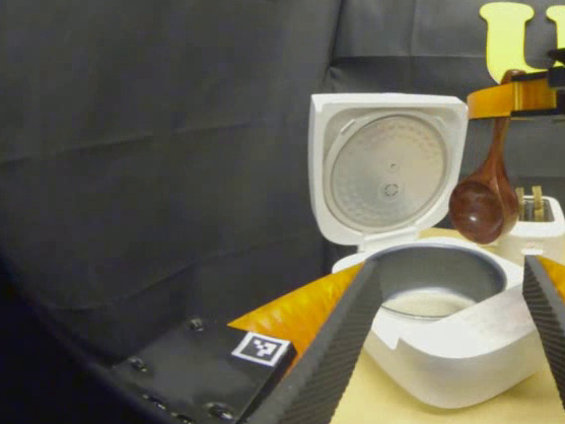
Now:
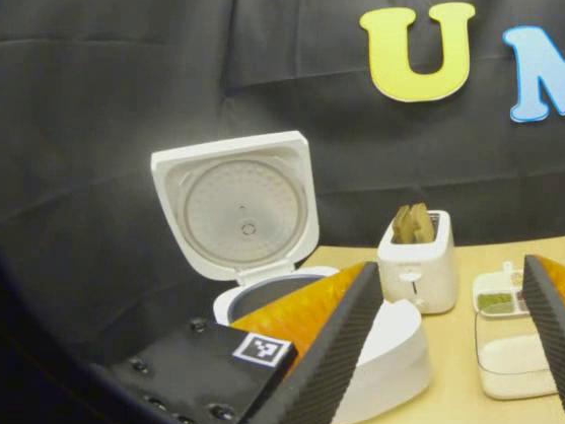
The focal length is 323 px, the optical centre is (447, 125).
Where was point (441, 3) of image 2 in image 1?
[558, 5]
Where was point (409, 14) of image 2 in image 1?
[528, 11]
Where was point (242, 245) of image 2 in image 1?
[377, 207]
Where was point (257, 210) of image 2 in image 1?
[403, 171]
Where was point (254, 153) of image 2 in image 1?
[420, 110]
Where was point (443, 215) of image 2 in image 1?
[553, 201]
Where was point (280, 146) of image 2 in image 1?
[445, 107]
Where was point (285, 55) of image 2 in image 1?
[401, 33]
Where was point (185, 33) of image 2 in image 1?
out of view
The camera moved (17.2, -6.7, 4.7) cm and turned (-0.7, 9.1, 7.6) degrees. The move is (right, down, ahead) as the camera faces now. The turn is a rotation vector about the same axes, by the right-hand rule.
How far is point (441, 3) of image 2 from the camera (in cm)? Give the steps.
Match in image 1: (558, 5)
Lens distortion: too large to triangulate
Depth ≈ 95.5 cm
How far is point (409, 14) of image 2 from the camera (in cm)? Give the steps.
Match in image 1: (528, 11)
Lens distortion: too large to triangulate
Depth ≈ 95.4 cm
